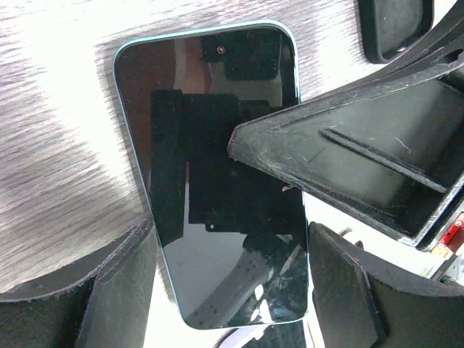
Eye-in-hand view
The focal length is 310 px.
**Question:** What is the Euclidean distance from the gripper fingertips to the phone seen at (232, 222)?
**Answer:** 0.6 centimeters

